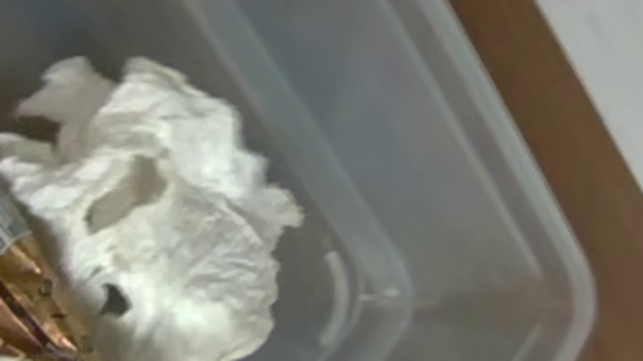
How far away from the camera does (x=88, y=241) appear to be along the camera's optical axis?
0.645 ft

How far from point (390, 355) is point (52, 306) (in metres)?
0.138

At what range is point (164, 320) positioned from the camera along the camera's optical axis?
0.207m

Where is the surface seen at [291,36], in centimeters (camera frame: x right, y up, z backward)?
(-1.2, 5.6, -26.8)

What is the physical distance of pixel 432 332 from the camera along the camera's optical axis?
0.263 meters

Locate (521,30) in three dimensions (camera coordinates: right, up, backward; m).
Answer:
(0.118, 0.088, -0.401)

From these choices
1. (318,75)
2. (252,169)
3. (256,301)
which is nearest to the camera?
(256,301)

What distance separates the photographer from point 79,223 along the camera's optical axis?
0.640 ft

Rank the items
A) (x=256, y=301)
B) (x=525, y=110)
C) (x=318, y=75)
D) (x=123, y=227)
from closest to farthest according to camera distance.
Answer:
(x=123, y=227) → (x=256, y=301) → (x=318, y=75) → (x=525, y=110)

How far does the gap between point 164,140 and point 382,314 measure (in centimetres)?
13.2

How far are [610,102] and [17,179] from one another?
0.352 m

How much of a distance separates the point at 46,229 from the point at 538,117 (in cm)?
29.1

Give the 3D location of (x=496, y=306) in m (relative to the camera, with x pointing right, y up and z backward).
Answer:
(0.064, -0.046, -0.240)

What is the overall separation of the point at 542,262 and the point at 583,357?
18.8 cm

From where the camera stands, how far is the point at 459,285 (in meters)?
0.263

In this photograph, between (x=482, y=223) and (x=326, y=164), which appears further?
(x=326, y=164)

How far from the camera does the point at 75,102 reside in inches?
8.99

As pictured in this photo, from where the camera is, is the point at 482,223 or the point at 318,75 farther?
the point at 318,75

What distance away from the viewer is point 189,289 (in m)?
0.207

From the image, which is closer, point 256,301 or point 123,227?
point 123,227

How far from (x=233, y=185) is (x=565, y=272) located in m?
0.116

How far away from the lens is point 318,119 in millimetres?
285

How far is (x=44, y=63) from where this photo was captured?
0.240 m
